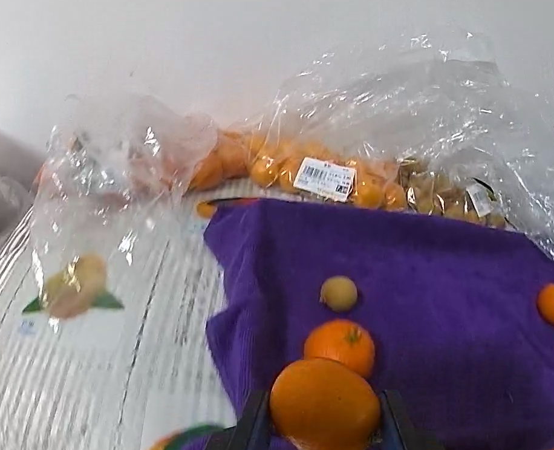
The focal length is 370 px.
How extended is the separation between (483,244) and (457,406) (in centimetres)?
18.3

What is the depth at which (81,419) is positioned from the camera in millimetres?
176

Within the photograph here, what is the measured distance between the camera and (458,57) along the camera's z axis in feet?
1.285

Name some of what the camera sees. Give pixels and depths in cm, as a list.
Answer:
- patterned tablecloth (57,399): 18.4 cm
- purple towel (437,309): 26.7 cm
- small tan fruit (340,291): 25.0 cm
- orange fruit (324,409): 9.4 cm

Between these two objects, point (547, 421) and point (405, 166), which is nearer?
point (547, 421)

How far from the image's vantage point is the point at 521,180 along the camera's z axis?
13.05 inches

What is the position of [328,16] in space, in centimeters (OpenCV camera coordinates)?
(5.0, -24.6, 38.0)

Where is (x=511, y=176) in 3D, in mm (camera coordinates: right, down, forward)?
(241, -62, 334)

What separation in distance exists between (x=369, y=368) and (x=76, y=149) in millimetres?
306

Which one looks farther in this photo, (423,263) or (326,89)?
(326,89)

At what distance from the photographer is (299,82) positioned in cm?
40.3

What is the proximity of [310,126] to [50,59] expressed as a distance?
36.0cm

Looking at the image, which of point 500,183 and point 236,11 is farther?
point 236,11

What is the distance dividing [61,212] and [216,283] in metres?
0.142

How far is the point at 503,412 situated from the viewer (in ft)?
0.627

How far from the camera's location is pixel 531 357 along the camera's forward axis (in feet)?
0.756

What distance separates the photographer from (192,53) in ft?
1.329

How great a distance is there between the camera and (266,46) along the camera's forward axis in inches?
15.82
